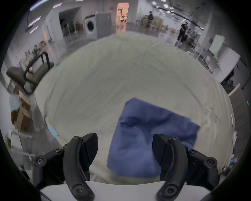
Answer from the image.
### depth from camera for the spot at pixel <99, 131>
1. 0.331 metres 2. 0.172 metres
2

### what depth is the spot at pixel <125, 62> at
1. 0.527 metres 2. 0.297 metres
2

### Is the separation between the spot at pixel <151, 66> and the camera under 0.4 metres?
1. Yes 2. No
1

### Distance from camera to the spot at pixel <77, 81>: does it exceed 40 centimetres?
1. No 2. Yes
1

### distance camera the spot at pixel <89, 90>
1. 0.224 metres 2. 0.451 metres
1

